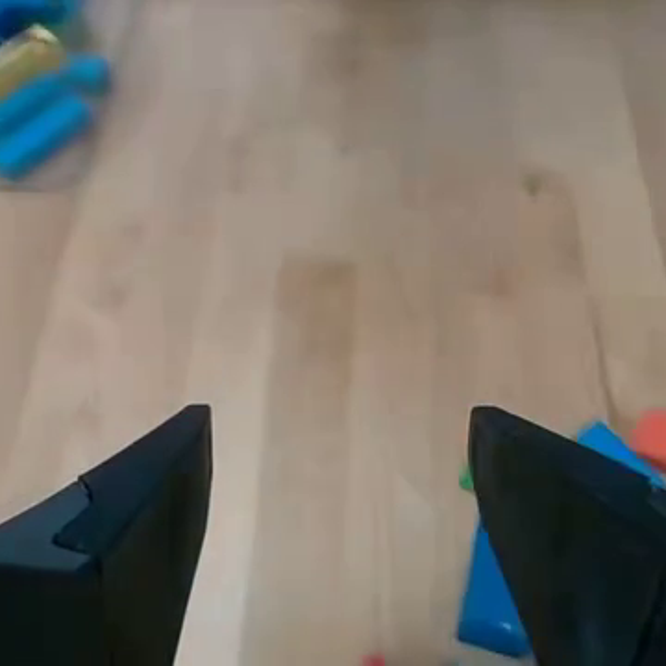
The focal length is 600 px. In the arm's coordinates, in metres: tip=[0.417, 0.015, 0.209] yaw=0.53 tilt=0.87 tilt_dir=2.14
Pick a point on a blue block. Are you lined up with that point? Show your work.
Blue block: at (41, 137)
Going straight down, the gripper lands at: (327, 592)
Offset right in the picture ≈ -0.189 m
Offset up in the picture ≈ 0.290 m
Picture right, in the arm's axes = (cos(yaw), sin(yaw)) = (cos(0.53), sin(0.53)) = (0.863, 0.506)
Picture up, in the arm's axes = (-sin(yaw), cos(yaw)) = (-0.506, 0.863)
Move = offset right × picture right + offset up × picture up = -0.189 × (0.863, 0.506) + 0.290 × (-0.506, 0.863) = (-0.310, 0.155) m
Target = tip + move = (0.417, 0.015) + (-0.310, 0.155) = (0.107, 0.170) m
Length of the move = √((-0.310)² + 0.155²) = 0.347 m
Lined up (within 0.02 m)? 0.347 ≥ 0.02, so no
